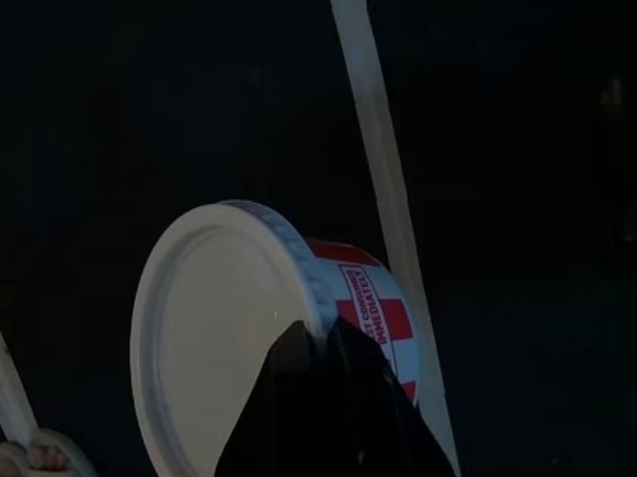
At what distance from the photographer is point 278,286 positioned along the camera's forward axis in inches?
4.72

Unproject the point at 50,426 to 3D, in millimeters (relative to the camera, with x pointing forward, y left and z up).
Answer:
(799, 364, -256)

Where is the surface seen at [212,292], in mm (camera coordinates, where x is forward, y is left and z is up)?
(144, 25, -13)

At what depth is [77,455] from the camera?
79.4 centimetres

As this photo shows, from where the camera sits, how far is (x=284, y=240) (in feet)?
0.386

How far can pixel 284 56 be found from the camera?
22.38 inches

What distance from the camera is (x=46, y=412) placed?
0.785 m

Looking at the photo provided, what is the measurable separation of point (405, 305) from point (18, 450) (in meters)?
0.854

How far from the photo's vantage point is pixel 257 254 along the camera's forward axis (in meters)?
0.128

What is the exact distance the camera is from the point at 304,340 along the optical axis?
97mm

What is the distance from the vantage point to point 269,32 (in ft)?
1.856

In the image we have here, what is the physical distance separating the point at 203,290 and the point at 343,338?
6.2 cm

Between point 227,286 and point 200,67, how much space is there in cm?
49.3

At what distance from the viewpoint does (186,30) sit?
58.6cm

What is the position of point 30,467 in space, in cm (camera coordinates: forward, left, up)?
(80.9, 39.9, -31.7)
